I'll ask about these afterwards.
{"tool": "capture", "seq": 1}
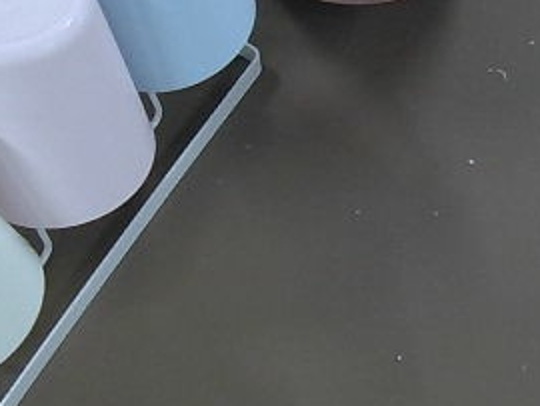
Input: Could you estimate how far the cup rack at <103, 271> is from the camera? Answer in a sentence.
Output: The cup rack at <103, 271> has a depth from the camera of 0.455 m.
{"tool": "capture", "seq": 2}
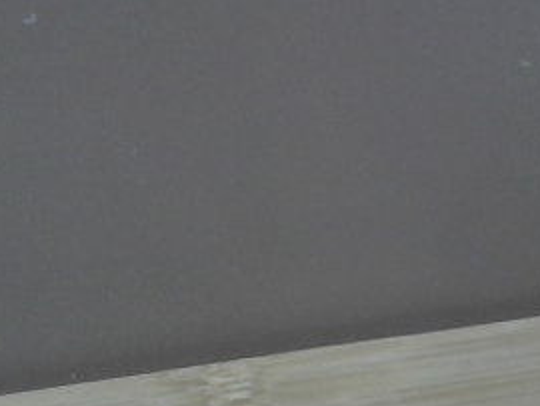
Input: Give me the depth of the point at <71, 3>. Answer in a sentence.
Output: The point at <71, 3> lies at roughly 0.230 m from the camera.
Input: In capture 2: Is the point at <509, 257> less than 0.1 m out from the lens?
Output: no
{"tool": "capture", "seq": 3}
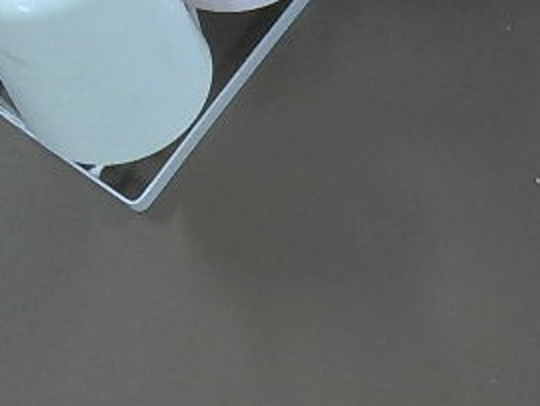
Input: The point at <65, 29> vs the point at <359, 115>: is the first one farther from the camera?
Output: no
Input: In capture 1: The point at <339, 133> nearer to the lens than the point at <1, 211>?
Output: no
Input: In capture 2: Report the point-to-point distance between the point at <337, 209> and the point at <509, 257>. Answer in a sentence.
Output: The distance of the point at <337, 209> from the point at <509, 257> is about 0.040 m.
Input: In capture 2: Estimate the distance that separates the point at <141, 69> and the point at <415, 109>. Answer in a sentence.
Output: The distance separating the point at <141, 69> and the point at <415, 109> is roughly 0.064 m.
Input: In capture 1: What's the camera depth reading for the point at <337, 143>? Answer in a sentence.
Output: The range from the camera to the point at <337, 143> is 0.484 m.
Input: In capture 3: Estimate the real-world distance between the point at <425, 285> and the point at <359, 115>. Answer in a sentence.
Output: Going straight from the point at <425, 285> to the point at <359, 115> covers 0.088 m.
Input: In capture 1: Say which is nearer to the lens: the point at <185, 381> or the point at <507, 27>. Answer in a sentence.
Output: Comparing the point at <185, 381> and the point at <507, 27>, the smaller distance from the camera belongs to the point at <185, 381>.
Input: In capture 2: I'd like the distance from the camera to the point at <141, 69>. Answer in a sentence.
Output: The point at <141, 69> appears at a camera distance of 0.224 m.
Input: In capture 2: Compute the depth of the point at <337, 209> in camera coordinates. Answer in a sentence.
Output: From where the picture was taken, the point at <337, 209> is about 0.210 m away.
